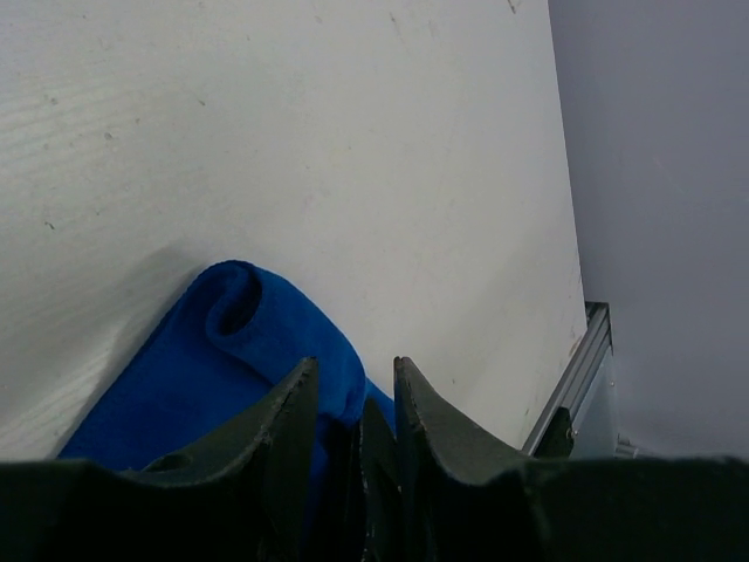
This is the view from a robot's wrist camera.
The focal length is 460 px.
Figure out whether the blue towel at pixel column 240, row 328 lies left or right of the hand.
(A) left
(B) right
(A) left
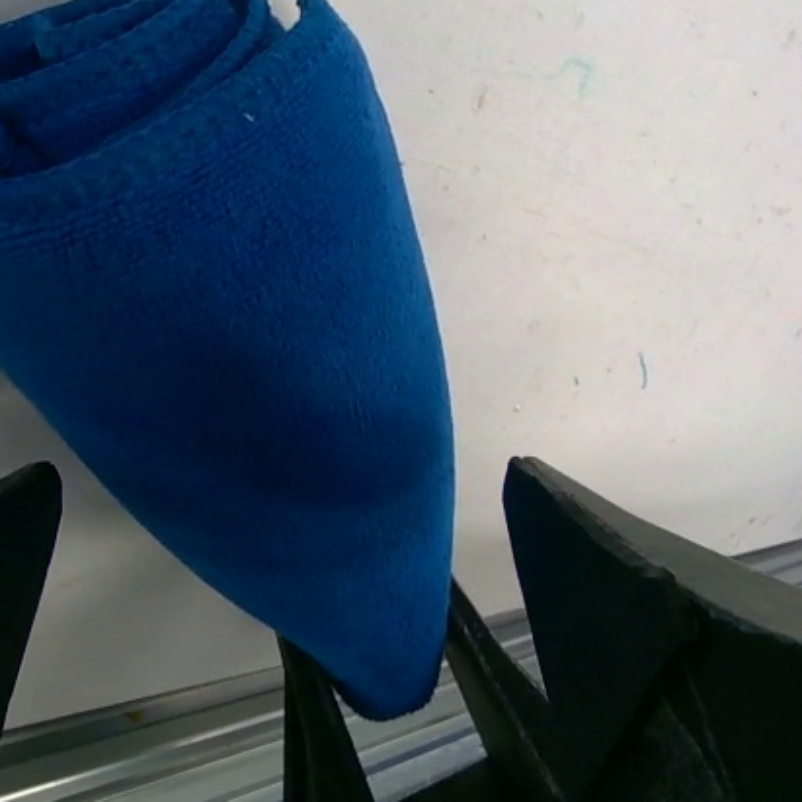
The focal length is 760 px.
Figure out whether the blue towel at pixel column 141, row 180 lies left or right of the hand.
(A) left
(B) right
(A) left
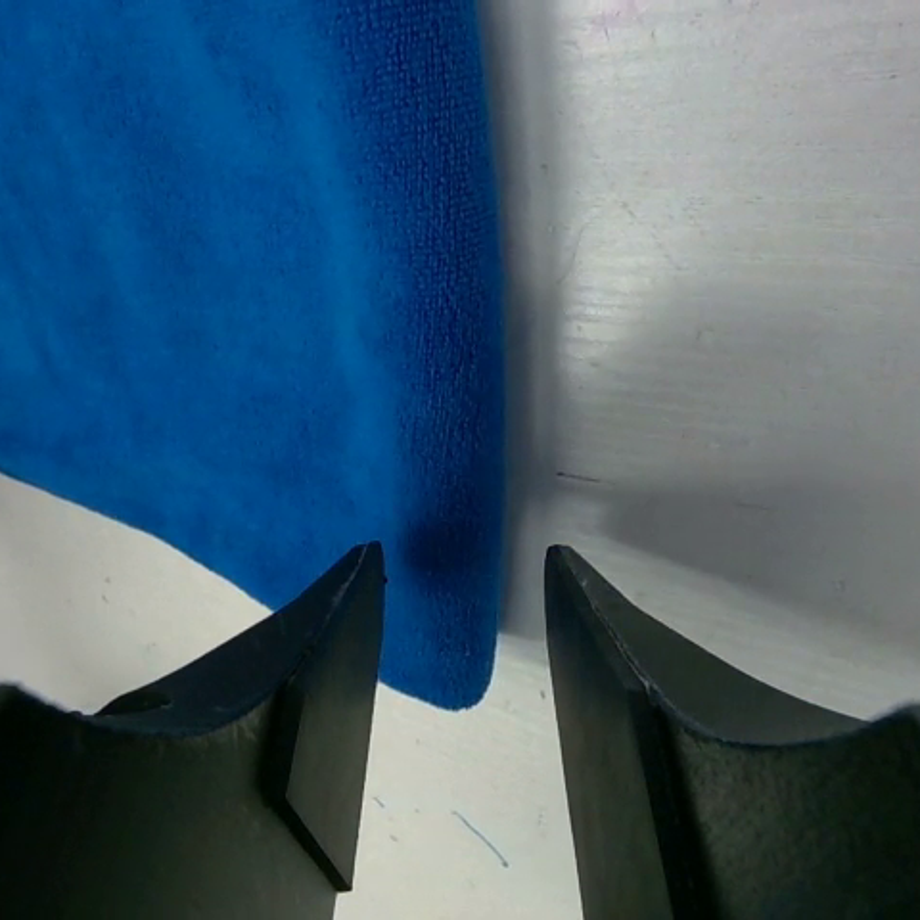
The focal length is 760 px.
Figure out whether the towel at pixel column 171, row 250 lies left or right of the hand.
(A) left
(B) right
(A) left
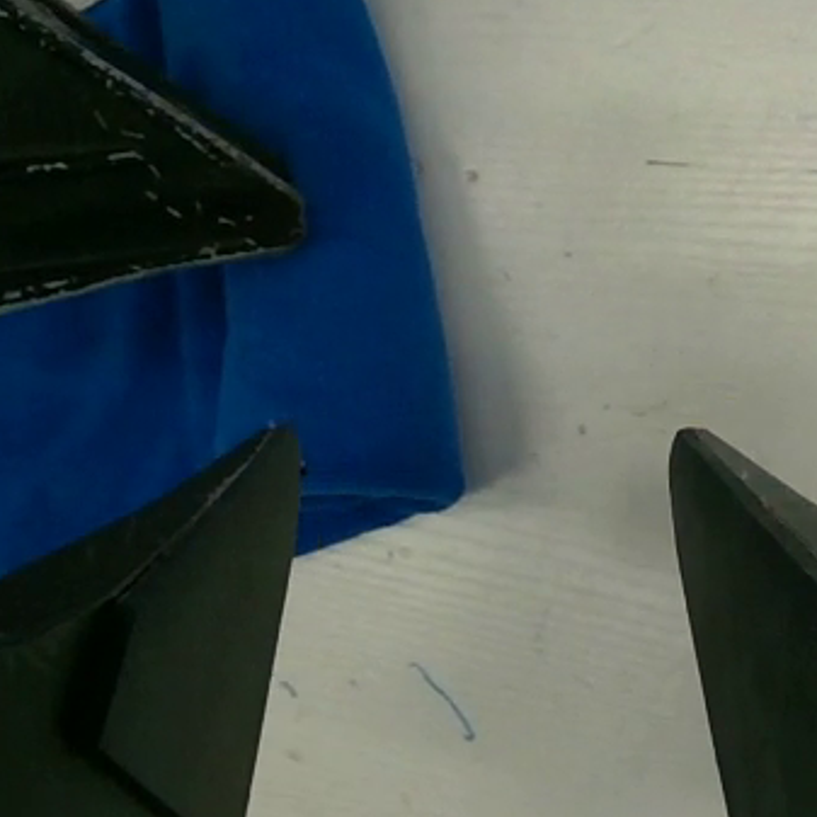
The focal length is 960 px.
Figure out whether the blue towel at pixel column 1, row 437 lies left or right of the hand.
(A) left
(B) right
(A) left
